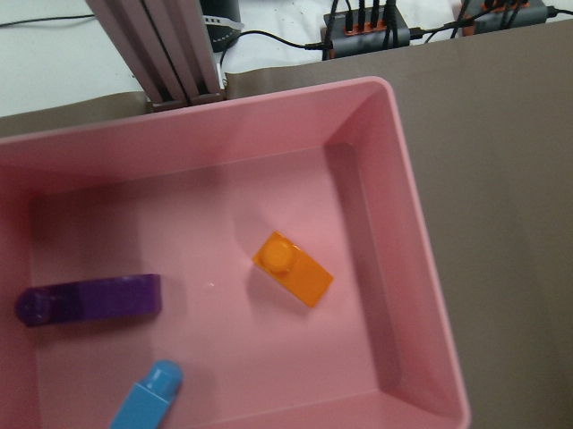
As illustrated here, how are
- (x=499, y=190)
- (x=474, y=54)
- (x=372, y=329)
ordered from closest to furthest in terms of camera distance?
(x=372, y=329), (x=499, y=190), (x=474, y=54)

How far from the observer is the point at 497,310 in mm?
363

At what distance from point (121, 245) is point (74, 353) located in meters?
0.098

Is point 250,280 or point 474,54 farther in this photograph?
point 474,54

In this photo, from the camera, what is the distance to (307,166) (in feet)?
1.263

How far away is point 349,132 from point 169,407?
28.1cm

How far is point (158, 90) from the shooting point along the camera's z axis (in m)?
0.351

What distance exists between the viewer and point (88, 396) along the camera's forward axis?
0.344 metres

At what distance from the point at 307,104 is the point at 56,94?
375 millimetres

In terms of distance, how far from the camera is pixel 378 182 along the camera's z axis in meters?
0.340

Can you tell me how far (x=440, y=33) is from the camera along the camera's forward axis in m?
0.523

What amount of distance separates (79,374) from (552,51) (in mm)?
536

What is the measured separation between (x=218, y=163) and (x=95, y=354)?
0.196 m

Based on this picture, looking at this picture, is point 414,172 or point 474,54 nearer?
point 414,172

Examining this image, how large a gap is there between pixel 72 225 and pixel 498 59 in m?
0.435

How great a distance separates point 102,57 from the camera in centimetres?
52.7

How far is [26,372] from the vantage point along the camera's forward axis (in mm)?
334

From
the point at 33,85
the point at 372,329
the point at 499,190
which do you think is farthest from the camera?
the point at 33,85

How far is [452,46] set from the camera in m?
0.412

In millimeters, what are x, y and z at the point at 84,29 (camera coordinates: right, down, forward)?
(-263, -238, 535)

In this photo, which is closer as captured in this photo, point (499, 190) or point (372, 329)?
point (372, 329)

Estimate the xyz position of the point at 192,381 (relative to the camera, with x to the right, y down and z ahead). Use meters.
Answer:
(-0.080, 0.141, 0.348)

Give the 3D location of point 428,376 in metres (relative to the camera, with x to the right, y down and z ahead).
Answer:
(0.101, 0.117, 0.296)
